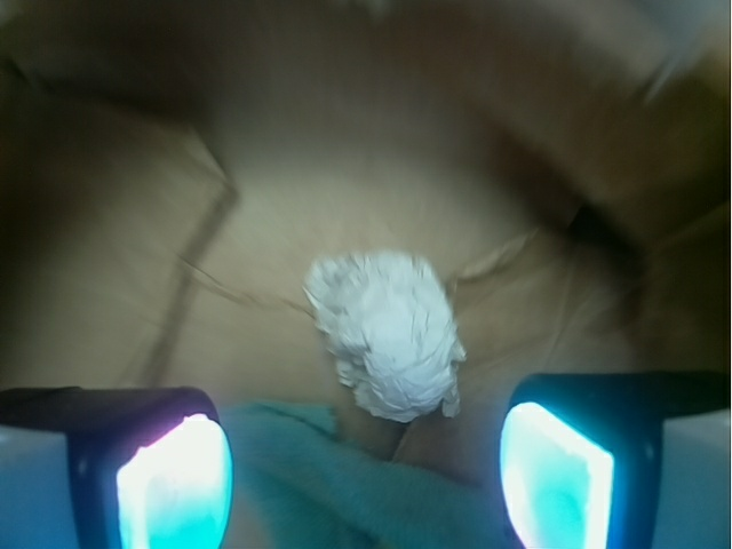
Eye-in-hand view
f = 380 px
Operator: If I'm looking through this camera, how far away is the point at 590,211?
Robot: 5.9 inches
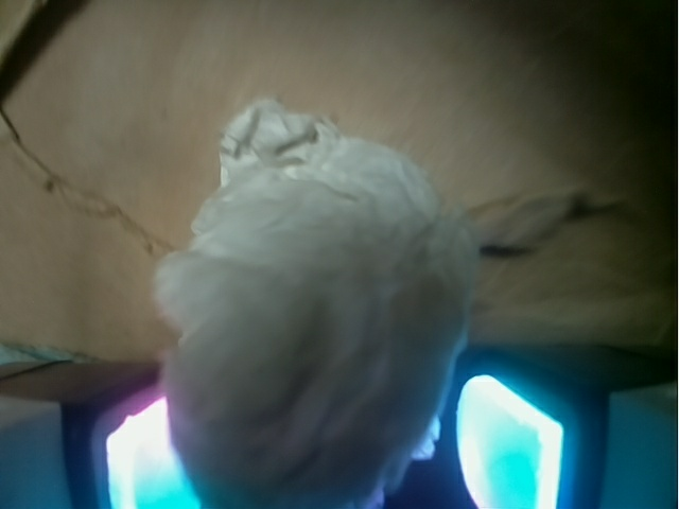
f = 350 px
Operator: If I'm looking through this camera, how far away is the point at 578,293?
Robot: 2.6 inches
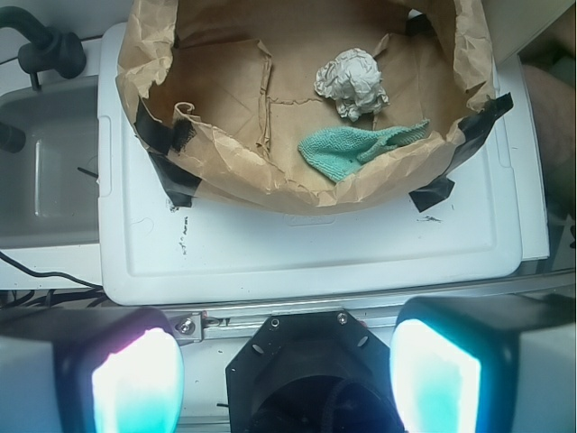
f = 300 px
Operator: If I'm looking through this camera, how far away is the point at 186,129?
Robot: 6.6 inches
